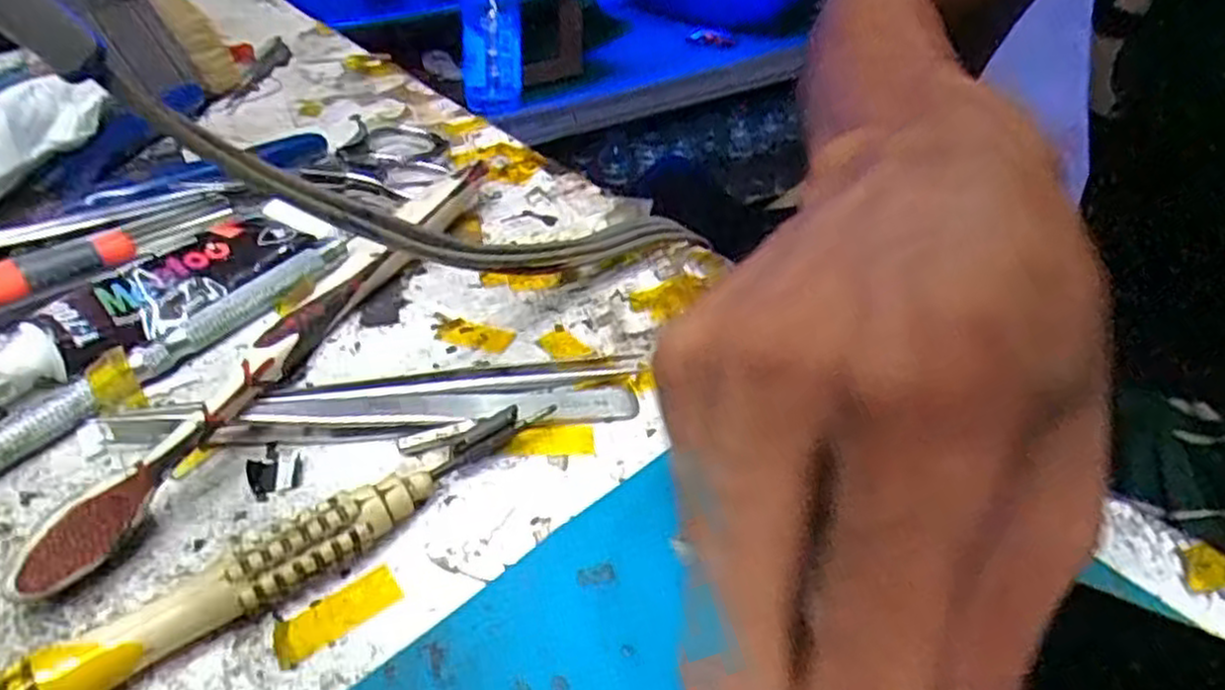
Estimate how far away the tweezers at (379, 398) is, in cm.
19.7
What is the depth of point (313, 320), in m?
0.202
